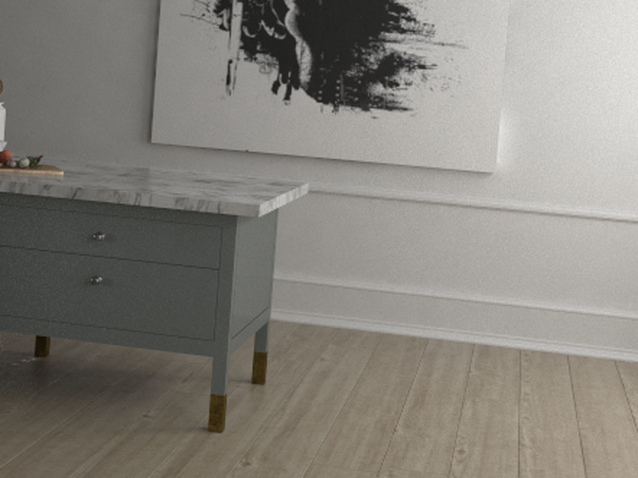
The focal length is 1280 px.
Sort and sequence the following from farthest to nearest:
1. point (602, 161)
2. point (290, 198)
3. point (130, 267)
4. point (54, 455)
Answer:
point (602, 161), point (290, 198), point (130, 267), point (54, 455)

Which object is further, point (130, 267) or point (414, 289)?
point (414, 289)

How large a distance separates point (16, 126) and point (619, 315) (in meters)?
2.84

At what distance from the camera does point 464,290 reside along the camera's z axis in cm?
568

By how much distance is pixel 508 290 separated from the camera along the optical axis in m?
5.65

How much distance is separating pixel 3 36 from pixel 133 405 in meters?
2.41

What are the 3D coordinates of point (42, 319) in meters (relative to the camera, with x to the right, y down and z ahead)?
(-0.87, 0.26, 4.04)

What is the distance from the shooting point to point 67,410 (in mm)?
4063

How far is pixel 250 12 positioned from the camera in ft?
18.5

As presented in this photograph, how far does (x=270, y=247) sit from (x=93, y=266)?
2.43 feet

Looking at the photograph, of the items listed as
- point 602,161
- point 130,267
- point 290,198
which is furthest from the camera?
point 602,161

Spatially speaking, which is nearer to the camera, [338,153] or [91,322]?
[91,322]

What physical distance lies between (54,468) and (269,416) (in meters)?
0.90

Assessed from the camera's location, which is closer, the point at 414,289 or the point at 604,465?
the point at 604,465

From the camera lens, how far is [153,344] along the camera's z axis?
3.98 meters

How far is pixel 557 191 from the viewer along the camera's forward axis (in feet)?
18.3

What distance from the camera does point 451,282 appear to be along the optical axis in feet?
18.7

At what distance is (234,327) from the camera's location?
4.01 m

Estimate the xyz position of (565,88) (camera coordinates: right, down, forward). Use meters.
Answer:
(1.05, -0.64, 5.51)

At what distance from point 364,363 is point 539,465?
4.12 ft

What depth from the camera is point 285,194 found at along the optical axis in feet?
13.7

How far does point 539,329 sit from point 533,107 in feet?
3.14

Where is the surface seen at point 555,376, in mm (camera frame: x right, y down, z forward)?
(922, 533, 5161)
